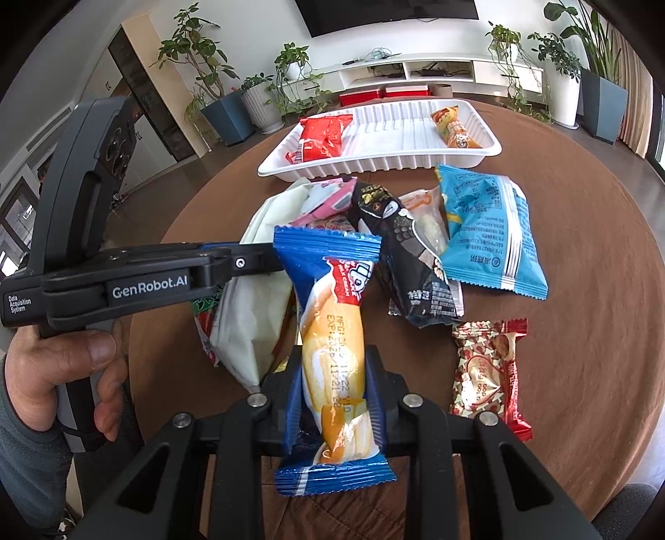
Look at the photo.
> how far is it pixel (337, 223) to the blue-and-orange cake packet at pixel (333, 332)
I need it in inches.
The distance is about 3 inches.
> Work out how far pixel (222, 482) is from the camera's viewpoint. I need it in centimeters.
I'd say 4 centimeters.
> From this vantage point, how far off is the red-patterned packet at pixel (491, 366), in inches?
It's roughly 4 inches from the lens.
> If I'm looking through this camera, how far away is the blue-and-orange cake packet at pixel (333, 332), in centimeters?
Depth: 11 centimeters.
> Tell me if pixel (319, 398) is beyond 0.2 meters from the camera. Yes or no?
no
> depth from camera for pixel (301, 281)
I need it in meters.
About 0.12 meters.
